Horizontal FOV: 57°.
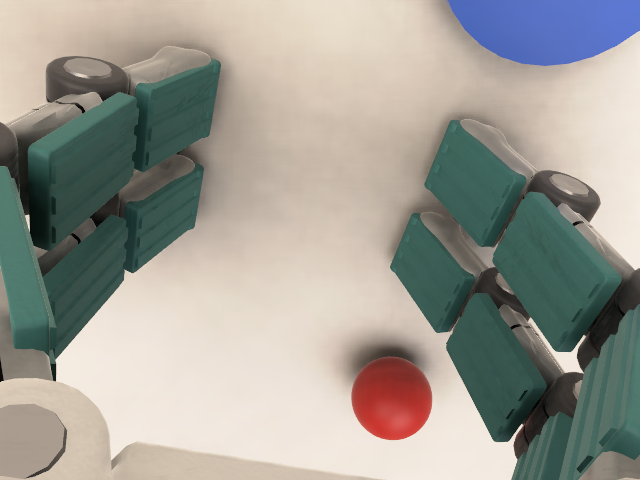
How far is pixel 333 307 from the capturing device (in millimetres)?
184

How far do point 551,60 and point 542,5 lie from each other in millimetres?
12

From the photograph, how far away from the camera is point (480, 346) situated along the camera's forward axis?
0.13 metres

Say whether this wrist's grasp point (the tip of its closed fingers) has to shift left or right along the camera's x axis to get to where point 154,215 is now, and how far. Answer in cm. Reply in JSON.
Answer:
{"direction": "left", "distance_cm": 3.7}

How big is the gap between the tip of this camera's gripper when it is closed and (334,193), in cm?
1.3

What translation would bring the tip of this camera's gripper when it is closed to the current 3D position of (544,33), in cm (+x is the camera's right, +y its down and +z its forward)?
(4.9, -3.0, -2.4)

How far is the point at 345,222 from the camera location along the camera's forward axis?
0.543ft

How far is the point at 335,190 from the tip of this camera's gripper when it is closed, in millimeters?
13

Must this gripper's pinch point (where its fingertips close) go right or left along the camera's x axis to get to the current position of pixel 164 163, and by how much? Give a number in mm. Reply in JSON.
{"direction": "left", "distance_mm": 37}

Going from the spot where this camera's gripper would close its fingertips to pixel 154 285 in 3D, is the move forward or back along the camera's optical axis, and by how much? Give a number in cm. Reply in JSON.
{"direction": "forward", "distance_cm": 3.1}

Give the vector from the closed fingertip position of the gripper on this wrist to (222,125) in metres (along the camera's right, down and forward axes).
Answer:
(-0.023, -0.016, 0.001)

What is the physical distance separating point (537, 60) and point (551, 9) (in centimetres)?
1.1

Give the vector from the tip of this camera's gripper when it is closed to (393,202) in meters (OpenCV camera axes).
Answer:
(0.022, 0.003, 0.013)

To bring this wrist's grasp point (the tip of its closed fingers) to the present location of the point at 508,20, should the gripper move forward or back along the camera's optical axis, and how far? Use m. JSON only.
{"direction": "back", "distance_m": 0.026}

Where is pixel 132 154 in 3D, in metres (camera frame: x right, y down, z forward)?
(-0.039, -0.018, 0.123)

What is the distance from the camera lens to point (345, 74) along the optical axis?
141 millimetres

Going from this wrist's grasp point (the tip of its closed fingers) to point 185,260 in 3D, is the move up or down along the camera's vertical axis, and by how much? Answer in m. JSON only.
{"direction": "down", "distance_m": 0.019}

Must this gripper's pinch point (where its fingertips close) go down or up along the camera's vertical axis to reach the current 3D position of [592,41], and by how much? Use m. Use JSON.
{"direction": "up", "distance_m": 0.029}

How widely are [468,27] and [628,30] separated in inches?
1.33

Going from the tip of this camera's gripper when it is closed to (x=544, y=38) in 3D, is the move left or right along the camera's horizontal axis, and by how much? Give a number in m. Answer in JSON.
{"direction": "right", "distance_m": 0.049}
